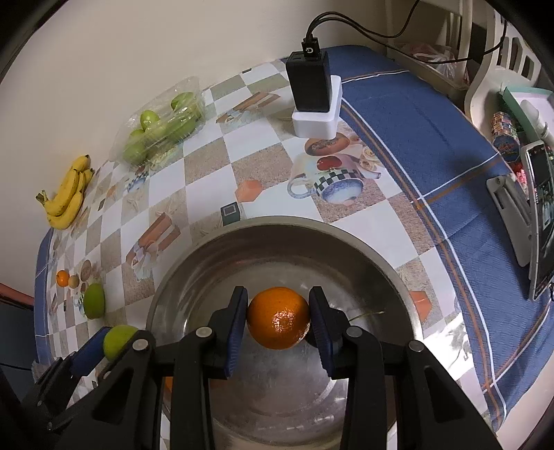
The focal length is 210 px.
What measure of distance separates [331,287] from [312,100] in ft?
0.61

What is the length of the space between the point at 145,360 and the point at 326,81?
24.3 centimetres

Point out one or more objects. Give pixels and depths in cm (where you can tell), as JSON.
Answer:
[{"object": "white block", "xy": [315, 124], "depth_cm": 20.8}, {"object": "orange", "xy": [279, 322], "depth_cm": 10.6}, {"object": "phone stand", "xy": [519, 222]}]

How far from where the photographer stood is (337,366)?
0.214 feet

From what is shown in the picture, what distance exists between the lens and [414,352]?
6.0cm

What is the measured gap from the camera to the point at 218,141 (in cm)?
26.7

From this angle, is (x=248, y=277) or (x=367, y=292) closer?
(x=367, y=292)

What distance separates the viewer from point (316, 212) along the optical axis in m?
0.20

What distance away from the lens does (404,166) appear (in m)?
0.19

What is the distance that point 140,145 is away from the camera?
0.27 m

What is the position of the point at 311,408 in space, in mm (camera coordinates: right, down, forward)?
(30, 145, 136)

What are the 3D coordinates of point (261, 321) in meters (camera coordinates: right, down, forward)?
(-0.008, 0.045, 0.108)

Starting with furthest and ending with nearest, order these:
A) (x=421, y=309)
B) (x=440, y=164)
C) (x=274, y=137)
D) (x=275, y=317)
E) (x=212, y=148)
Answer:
(x=212, y=148)
(x=274, y=137)
(x=440, y=164)
(x=421, y=309)
(x=275, y=317)

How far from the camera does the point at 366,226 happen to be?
178 millimetres

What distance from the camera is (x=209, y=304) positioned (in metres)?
0.19

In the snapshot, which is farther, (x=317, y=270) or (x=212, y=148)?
(x=212, y=148)

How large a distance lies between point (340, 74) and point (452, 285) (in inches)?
13.59

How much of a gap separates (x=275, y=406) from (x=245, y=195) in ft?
0.69
